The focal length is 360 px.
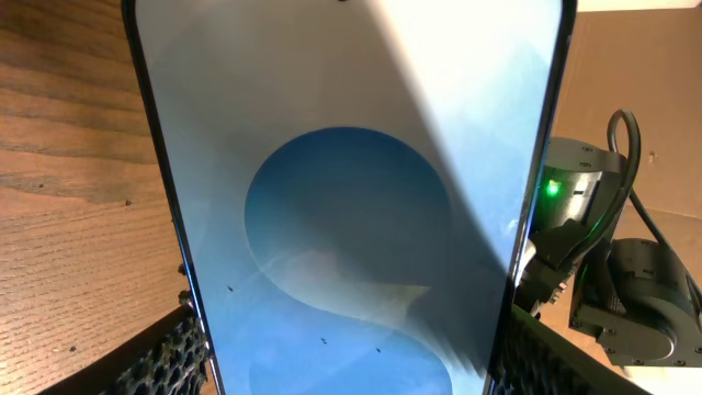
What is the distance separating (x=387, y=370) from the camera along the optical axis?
89 mm

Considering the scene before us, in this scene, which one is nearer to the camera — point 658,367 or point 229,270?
point 229,270

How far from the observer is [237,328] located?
85mm

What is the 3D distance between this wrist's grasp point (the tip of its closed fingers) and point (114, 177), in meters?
0.156

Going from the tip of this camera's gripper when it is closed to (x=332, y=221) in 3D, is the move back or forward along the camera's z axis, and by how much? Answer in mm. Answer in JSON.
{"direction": "back", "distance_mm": 22}

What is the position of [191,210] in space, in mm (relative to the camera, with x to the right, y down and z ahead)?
(-34, 3, 74)

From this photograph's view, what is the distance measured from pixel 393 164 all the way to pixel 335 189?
0.49 inches

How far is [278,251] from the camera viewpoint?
7.6cm

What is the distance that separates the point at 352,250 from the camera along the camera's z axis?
0.075m

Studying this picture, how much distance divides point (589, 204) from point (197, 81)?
0.250 metres

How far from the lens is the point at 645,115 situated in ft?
2.451

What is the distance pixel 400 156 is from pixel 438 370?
5.6 cm

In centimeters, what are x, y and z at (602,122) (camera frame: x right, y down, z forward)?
(55.8, -16.9, 79.1)

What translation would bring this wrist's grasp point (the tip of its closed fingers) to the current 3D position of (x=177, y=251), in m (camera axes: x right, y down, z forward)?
(-0.111, 0.000, 0.129)

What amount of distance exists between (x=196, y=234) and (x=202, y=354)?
0.117ft

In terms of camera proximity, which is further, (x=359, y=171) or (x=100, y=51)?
(x=100, y=51)

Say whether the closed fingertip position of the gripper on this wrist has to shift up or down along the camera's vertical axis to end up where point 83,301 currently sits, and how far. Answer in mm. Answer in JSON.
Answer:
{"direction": "down", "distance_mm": 20}

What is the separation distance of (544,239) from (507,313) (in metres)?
0.187

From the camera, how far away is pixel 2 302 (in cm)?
15.4

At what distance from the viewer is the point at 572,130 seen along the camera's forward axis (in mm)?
825

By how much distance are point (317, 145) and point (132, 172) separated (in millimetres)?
165

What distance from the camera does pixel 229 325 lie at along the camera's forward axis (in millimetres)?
85

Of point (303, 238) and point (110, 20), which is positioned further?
point (110, 20)

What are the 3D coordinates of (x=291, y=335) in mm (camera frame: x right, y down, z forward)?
(-15, 33, 85)

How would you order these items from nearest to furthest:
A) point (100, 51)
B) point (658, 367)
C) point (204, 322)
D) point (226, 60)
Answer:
point (226, 60)
point (204, 322)
point (100, 51)
point (658, 367)

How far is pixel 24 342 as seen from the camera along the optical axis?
0.539 feet

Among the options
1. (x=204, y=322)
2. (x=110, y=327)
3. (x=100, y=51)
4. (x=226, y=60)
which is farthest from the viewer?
(x=110, y=327)
